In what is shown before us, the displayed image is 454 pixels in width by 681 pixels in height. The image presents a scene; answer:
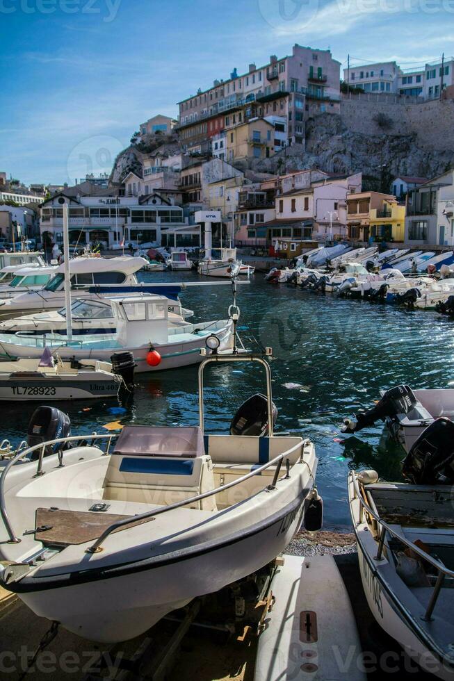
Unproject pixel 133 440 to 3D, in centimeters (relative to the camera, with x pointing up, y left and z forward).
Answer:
(-107, 100, 582)

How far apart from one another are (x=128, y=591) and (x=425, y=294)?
31082mm

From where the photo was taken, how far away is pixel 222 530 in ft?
15.1

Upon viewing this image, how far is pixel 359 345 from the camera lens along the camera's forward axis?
21.6 meters

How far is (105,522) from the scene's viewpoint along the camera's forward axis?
466 cm

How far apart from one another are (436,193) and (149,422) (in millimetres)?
45842

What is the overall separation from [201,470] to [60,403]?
33.1 feet

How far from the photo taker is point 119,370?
15.1 m

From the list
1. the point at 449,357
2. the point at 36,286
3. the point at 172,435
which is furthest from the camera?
the point at 36,286

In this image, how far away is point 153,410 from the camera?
14398 mm

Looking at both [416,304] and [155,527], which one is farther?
[416,304]

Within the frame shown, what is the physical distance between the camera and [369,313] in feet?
101

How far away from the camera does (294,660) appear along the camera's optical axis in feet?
15.2

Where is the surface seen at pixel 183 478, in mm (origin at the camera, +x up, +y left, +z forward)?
(-1380, 438, 5410)

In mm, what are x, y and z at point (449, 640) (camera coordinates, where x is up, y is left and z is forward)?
(-2314, -1716, 4172)

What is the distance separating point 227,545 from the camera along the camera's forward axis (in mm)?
4543

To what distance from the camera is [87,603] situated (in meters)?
4.17

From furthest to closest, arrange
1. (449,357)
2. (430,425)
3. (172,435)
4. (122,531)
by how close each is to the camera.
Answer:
1. (449,357)
2. (430,425)
3. (172,435)
4. (122,531)

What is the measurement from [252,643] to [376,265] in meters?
44.7

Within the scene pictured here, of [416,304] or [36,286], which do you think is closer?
[36,286]

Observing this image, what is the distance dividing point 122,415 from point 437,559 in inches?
380

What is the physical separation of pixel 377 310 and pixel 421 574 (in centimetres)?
2829

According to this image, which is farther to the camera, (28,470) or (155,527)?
(28,470)
